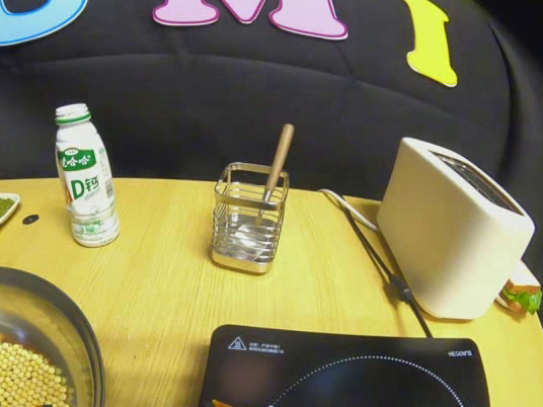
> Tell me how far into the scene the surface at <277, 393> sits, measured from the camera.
It's 0.194 m away.
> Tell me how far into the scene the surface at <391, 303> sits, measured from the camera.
It's 0.379 m away.
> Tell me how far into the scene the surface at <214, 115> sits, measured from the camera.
It's 0.647 m away.
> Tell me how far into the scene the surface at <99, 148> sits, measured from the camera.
It's 0.333 m away.
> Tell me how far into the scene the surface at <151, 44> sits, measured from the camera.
It's 0.545 m away.
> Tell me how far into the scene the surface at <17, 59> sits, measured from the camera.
It's 0.463 m away.
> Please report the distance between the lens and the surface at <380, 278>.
0.418 m.
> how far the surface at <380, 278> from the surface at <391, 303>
Approximately 0.046 m.
